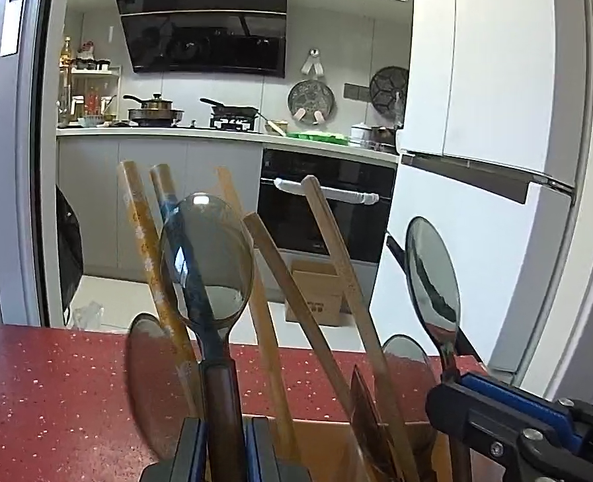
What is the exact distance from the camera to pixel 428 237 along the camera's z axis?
164mm

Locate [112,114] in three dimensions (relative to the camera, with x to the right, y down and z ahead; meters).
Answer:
(-1.002, -0.764, 2.089)

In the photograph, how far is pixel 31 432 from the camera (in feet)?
0.81

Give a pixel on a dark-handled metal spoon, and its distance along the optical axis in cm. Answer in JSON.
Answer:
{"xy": [208, 264], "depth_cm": 13.9}

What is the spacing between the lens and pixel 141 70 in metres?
2.14

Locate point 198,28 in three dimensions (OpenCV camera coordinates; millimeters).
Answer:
(-489, -1236, 2063)

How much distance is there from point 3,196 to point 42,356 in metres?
0.20

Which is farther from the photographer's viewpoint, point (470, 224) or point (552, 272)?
point (470, 224)

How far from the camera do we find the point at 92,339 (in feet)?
1.33

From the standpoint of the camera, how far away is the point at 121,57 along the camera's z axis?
212.2 centimetres

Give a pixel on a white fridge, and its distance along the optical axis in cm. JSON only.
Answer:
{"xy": [480, 138], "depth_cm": 67.5}

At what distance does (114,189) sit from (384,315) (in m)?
1.37

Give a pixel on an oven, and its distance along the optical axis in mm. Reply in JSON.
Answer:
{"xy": [361, 228], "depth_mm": 1862}

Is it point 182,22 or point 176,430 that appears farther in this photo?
point 182,22

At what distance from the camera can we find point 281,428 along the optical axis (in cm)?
13.3

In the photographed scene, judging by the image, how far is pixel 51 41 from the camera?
387mm

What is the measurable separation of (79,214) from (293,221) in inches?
42.13

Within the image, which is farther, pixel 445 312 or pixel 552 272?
pixel 552 272

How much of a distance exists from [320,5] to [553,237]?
1.98 meters

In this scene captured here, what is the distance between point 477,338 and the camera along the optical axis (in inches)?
23.03
